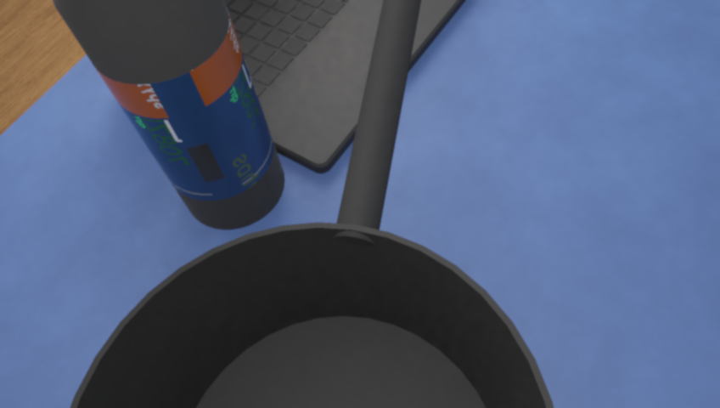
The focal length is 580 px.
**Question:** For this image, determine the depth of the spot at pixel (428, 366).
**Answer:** About 347mm.

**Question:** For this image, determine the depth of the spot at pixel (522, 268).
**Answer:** About 380mm.

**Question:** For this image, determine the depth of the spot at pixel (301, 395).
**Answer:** About 345mm.

